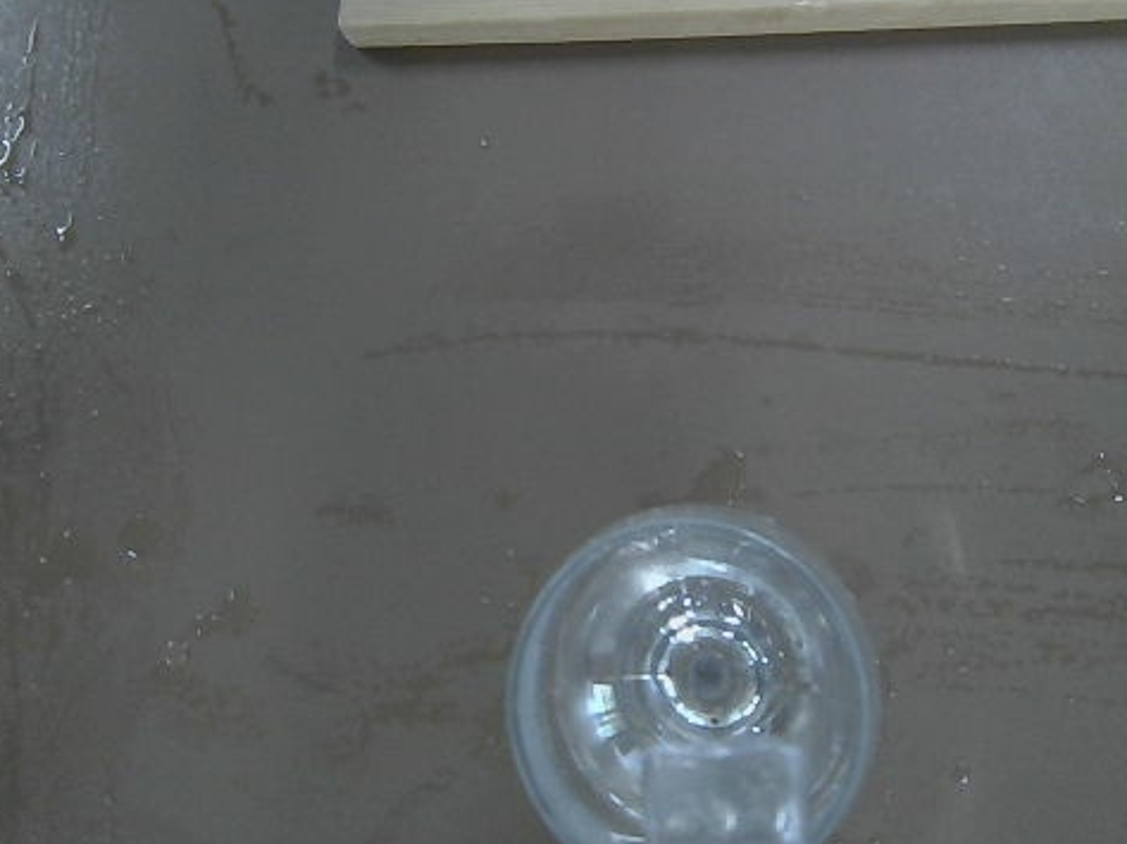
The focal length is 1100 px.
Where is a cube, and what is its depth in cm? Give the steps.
Location: (723, 833)
Opposite edges: (646, 832), (806, 832)
Span in pixels = 806 - 646 = 160 px
True span: about 2.5 cm
Distance = focal length * true span / span in pixels = 1100 * 2.5 / 160 = 17.2 cm
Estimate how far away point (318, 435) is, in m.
0.413
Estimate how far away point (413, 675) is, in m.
0.388
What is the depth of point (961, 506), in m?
0.380
